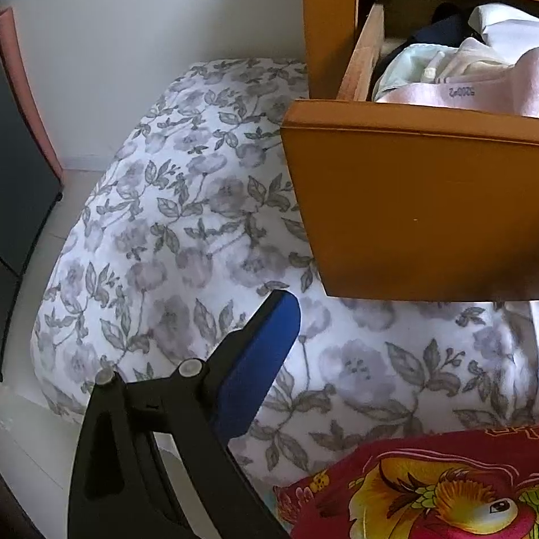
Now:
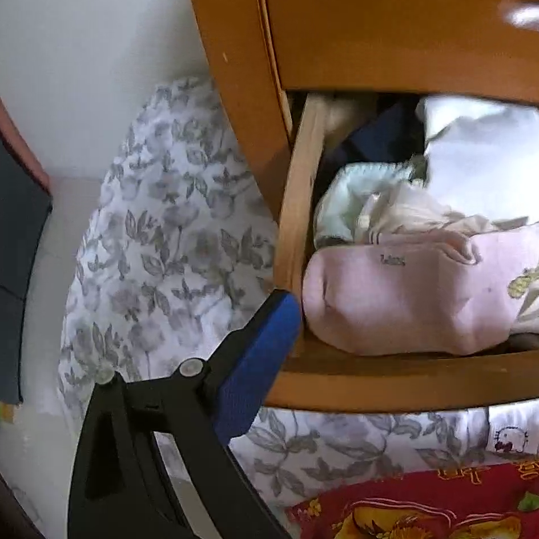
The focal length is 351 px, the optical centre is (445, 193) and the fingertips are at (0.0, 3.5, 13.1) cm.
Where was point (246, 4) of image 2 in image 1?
out of view
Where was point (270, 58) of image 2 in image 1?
out of view
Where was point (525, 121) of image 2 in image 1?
out of view
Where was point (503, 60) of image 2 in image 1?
out of view
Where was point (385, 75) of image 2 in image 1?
out of view
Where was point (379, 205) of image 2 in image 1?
[445, 59]
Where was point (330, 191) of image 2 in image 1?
[394, 61]
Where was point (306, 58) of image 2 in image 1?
out of view
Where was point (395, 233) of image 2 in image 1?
[464, 74]
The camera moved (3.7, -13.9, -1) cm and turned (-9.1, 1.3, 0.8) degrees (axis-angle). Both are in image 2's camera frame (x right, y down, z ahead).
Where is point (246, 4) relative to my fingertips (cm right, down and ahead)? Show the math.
Match in image 1: out of view, so can't triangulate
Depth by eye ~ 15.4 cm
Right of the camera ~ -11.3 cm
Down from the camera ~ -10.7 cm
From the fingertips = (right, down, depth) - fingertips = (-11.3, -10.7, 15.4) - (0.0, 3.5, 13.1) = (-11.3, -14.2, 2.3) cm
If I closed now, would that point be between the fingertips? no
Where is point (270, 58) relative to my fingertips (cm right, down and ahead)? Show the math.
Match in image 1: out of view, so can't triangulate
Depth by eye ~ 19.3 cm
Right of the camera ~ -11.2 cm
Down from the camera ~ -8.7 cm
From the fingertips = (right, down, depth) - fingertips = (-11.2, -8.7, 19.3) - (0.0, 3.5, 13.1) = (-11.2, -12.2, 6.2) cm
If I closed now, would that point be between the fingertips? no
